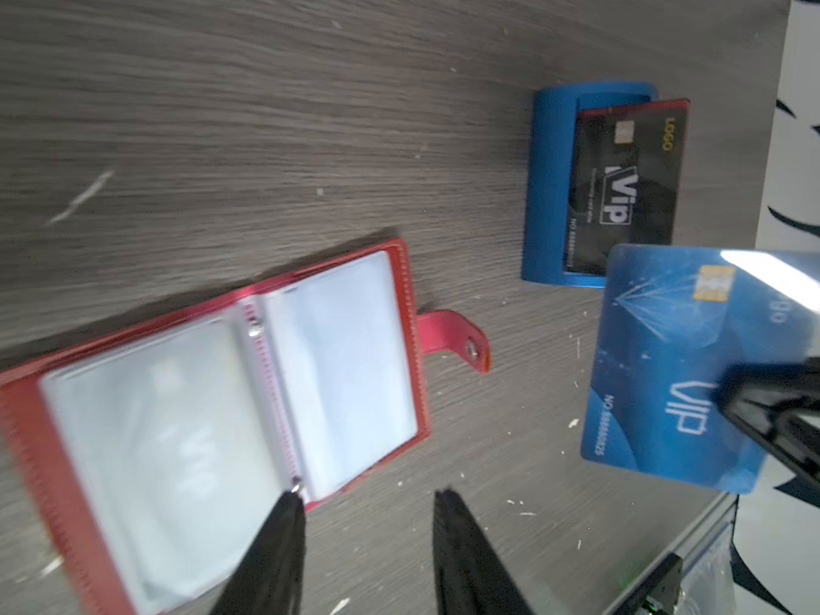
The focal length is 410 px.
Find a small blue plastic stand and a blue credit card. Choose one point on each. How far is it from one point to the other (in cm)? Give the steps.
Small blue plastic stand: pixel (561, 103), depth ≈ 22.0 cm
Blue credit card: pixel (703, 311), depth ≈ 12.7 cm
Offset in the image plane ≈ 10.0 cm
Depth offset = 22.0 − 12.7 = 9.3 cm
Total distance = √(offset in the image plane² + depth offset²) = √(10.0² + 9.3²) = 13.7 cm
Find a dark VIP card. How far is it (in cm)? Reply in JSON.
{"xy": [629, 141], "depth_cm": 21.3}
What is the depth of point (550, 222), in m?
0.231
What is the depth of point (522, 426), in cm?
27.3
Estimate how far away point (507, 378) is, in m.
0.257
